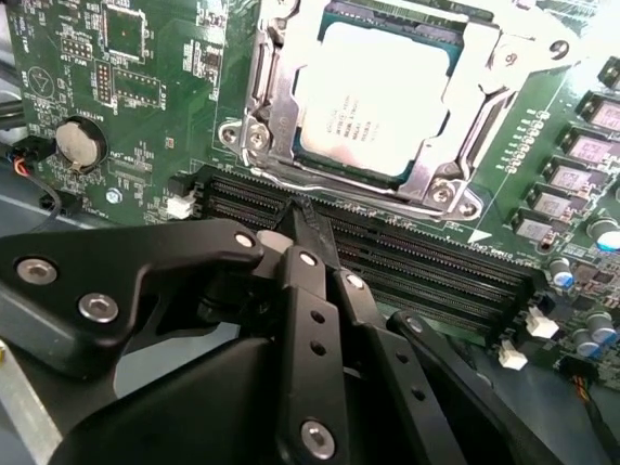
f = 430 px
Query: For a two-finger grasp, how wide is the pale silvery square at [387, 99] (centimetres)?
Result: 4.9 centimetres
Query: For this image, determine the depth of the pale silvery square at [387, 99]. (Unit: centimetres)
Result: 13.8 centimetres
